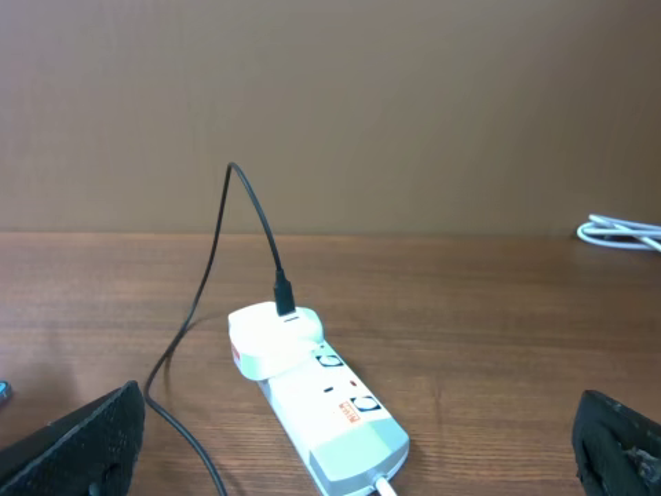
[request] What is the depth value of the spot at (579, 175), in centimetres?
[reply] 59.8 cm
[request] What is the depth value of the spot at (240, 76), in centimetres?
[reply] 57.3 cm
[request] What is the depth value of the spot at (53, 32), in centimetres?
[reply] 56.6 cm
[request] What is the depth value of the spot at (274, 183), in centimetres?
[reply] 63.3 cm
